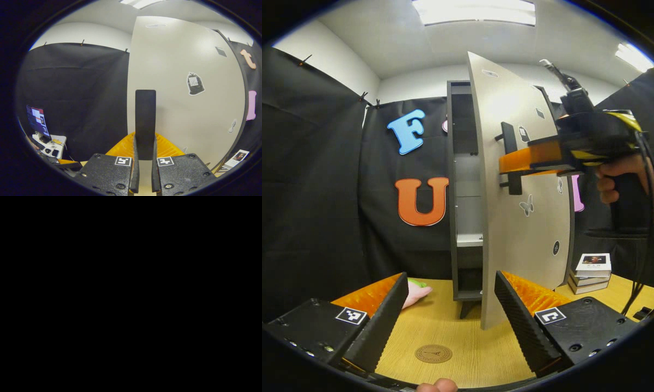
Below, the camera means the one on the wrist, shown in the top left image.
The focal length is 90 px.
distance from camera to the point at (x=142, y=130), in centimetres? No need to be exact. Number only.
12
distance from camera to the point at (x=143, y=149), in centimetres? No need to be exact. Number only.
11
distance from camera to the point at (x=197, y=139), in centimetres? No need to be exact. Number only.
12
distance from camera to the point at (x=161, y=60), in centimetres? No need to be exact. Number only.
17
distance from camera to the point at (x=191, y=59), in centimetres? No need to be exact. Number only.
14
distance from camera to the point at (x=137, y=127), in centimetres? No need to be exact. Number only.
12
